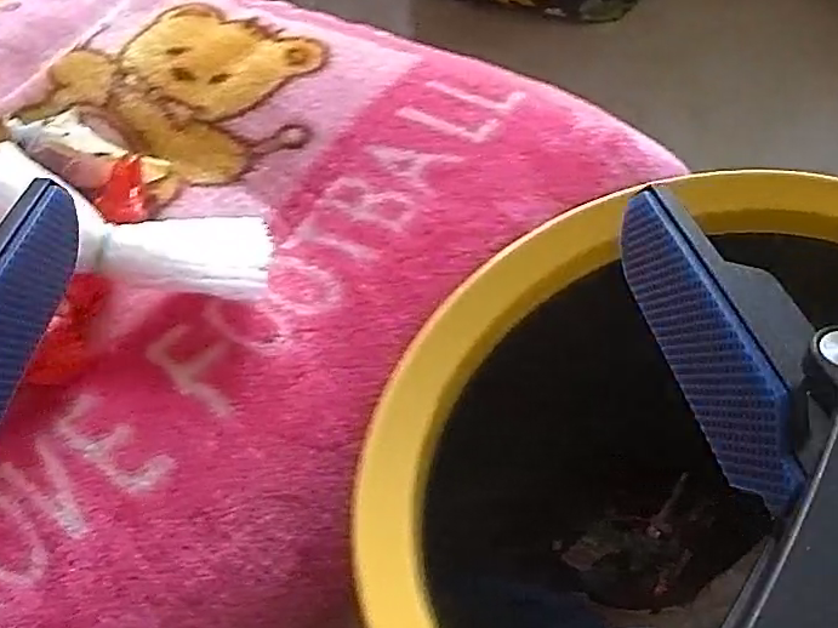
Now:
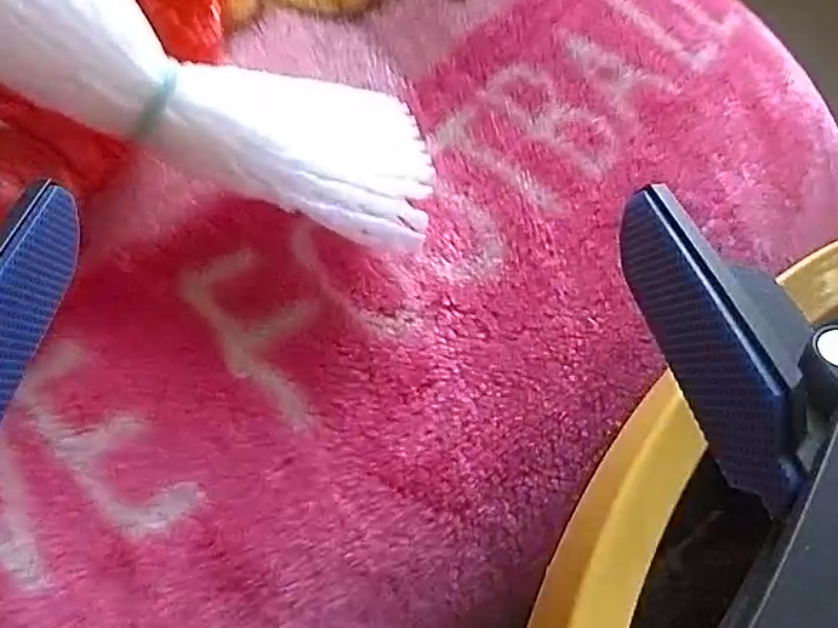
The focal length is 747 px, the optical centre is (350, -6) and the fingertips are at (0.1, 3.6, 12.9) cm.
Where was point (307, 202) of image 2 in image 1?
[204, 286]
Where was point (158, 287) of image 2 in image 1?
[132, 356]
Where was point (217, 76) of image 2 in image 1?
[139, 228]
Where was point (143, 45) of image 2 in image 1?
[91, 220]
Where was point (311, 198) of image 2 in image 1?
[204, 283]
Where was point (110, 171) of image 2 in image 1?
[94, 300]
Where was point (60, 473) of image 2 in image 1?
[87, 465]
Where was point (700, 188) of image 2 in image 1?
[482, 217]
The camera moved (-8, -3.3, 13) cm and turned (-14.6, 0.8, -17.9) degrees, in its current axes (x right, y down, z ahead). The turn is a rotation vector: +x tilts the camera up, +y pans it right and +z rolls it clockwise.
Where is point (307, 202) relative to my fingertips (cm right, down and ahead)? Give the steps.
Same point in image 1: (204, 286)
Lens distortion: too large to triangulate
Depth ≈ 18.0 cm
Right of the camera ≈ -1.1 cm
Down from the camera ≈ 5.2 cm
From the fingertips = (right, down, depth) - fingertips = (-1.1, 5.2, 18.0) - (0.1, 3.6, 12.9) = (-1.2, 1.6, 5.1) cm
Is that point where the fingertips would close? no
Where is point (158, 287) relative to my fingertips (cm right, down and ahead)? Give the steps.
Same point in image 1: (132, 356)
Lens distortion: too large to triangulate
Depth ≈ 18.2 cm
Right of the camera ≈ -5.1 cm
Down from the camera ≈ 7.8 cm
From the fingertips = (right, down, depth) - fingertips = (-5.1, 7.8, 18.2) - (0.1, 3.6, 12.9) = (-5.2, 4.2, 5.3) cm
Is that point where the fingertips would close? no
